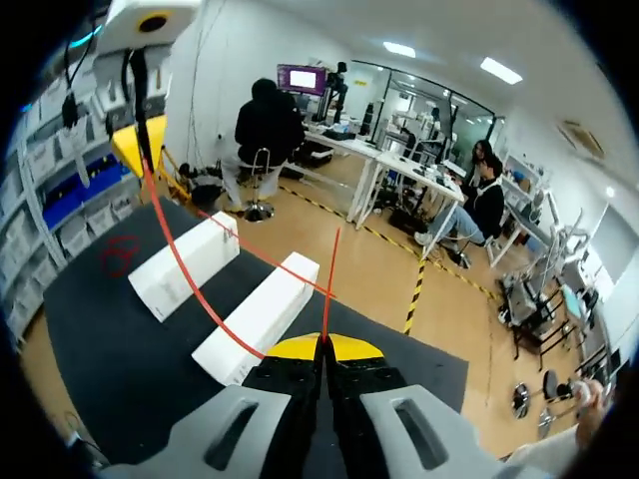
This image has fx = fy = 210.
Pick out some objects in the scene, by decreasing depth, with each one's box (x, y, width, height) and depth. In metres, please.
stool: [244, 148, 31, 75], 1.891 m
computer monitor: [278, 65, 48, 31], 1.779 m
white desk: [354, 152, 110, 106], 1.585 m
white rectangular box: [192, 252, 128, 133], 0.302 m
white rectangular box: [128, 213, 112, 109], 0.301 m

